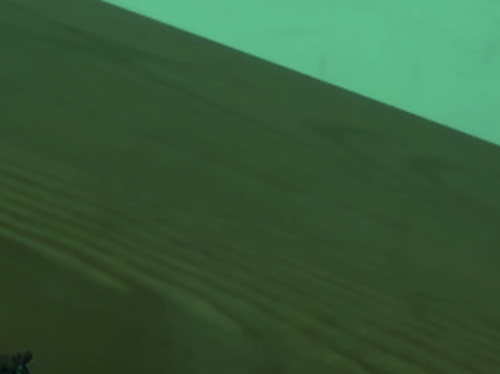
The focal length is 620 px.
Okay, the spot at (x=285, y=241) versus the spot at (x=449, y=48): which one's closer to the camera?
the spot at (x=285, y=241)

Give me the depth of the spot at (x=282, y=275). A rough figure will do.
368 mm

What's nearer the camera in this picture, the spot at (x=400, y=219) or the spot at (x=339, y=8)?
the spot at (x=400, y=219)

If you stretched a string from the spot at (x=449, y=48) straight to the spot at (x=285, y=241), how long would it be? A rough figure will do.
296 mm

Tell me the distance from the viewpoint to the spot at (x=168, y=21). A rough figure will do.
635 mm

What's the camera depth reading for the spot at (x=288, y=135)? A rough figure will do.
507 mm

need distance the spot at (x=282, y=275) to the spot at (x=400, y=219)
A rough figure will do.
125 mm

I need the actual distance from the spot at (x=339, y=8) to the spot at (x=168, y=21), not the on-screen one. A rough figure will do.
175 mm

